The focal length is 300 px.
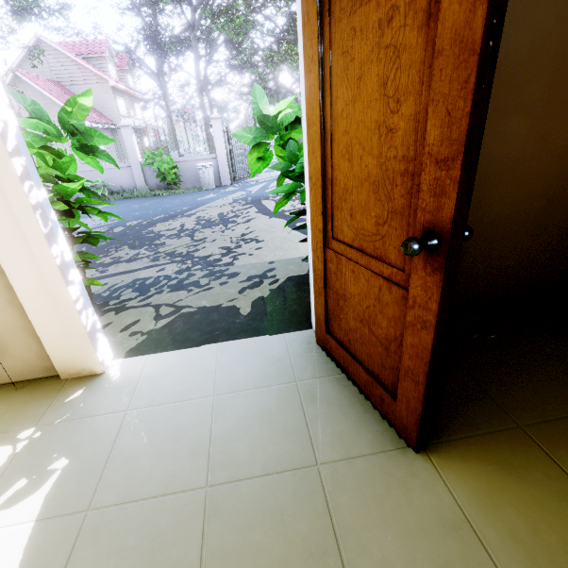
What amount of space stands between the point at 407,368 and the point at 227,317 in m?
1.62

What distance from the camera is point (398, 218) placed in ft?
3.85

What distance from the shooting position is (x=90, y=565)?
3.68ft

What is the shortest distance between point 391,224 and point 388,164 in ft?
0.75

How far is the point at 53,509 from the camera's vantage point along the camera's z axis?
1305 mm

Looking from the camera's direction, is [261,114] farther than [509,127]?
Yes

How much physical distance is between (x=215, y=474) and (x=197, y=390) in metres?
0.56

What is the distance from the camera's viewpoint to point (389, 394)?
149 cm

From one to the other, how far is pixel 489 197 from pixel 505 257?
0.50 m

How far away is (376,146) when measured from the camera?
118 centimetres

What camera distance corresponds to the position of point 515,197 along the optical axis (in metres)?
2.01

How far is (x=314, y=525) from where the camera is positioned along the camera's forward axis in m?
1.18

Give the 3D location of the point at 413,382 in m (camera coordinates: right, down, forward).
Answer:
(0.55, 0.42, 1.29)

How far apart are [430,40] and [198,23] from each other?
1440 inches

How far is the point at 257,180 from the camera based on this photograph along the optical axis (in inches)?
512

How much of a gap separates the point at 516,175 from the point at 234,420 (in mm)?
2289

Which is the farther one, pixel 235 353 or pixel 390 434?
pixel 235 353

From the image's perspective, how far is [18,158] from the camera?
1508mm

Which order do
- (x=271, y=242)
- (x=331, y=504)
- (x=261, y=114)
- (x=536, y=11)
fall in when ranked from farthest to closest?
(x=271, y=242) → (x=261, y=114) → (x=536, y=11) → (x=331, y=504)

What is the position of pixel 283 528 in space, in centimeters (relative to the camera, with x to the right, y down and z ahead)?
(0, 94, 118)

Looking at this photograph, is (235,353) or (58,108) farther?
(58,108)

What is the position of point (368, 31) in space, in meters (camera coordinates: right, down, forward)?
(0.30, -0.91, 1.07)

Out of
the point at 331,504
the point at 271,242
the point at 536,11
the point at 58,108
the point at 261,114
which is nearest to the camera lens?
the point at 331,504
